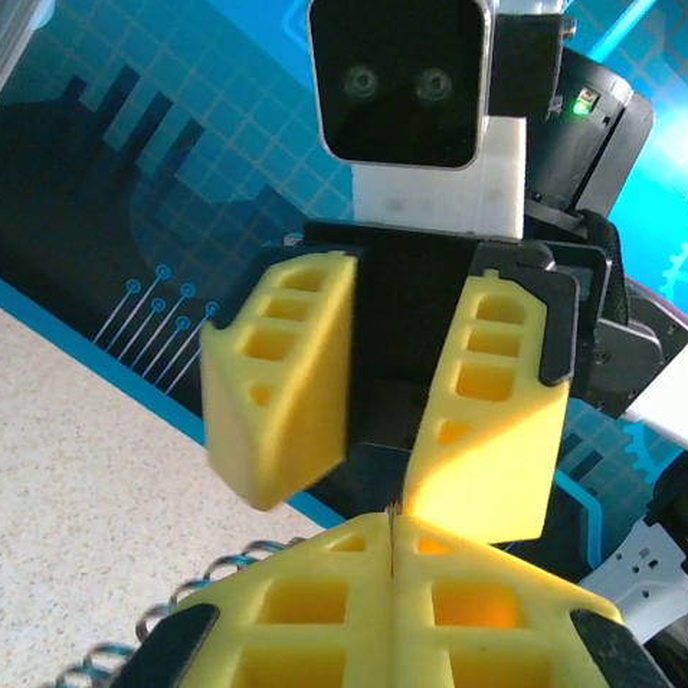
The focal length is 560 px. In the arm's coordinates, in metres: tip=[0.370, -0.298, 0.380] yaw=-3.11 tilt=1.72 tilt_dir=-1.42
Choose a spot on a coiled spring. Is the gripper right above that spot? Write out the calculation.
Coiled spring: at (102, 652)
Spot straight below the gripper: (393, 547)
Offset right in the image ≈ 0.003 m
Offset up in the image ≈ 0.241 m (as if seen from straight overhead; perspective puts the point's pixel below the landing spot)
Image right, in the arm's axes = (cos(yaw), sin(yaw)) = (cos(-3.11), sin(-3.11)) = (-1.000, -0.032)
Image up, in the arm's axes = (-sin(yaw), cos(yaw)) = (0.032, -1.000)
Move = offset right * image right + offset up * image up = 0.003 * (-1.000, -0.032) + 0.241 * (0.032, -1.000) = (0.005, -0.241) m
New position = tip + move = (0.370, -0.298) + (0.005, -0.241) = (0.375, -0.539) m
Length of the move = sqrt(0.005^2 + (-0.241)^2) = 0.241 m
Lined up (within 0.02 m)? 0.241 >= 0.02, so no
